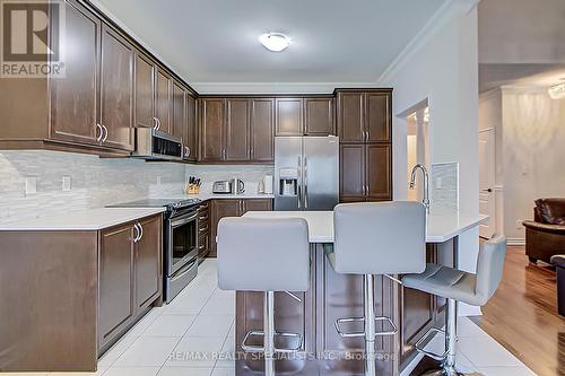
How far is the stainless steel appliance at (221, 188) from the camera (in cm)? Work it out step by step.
Edge pixels: (212, 187), (231, 187)
Physical size ≈ 31.0 cm
Size in the image = 231 - 212 = 19 px
Focal length ≈ 350 px
Depth = focal length × physical size / size in the image = 350 × 31.0 / 19 = 571.1 cm
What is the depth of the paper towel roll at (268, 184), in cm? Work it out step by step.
Edge pixels: (268, 175), (268, 194)
Physical size ≈ 31.1 cm
Size in the image = 194 - 175 = 19 px
Depth = focal length × physical size / size in the image = 350 × 31.1 / 19 = 572.9 cm
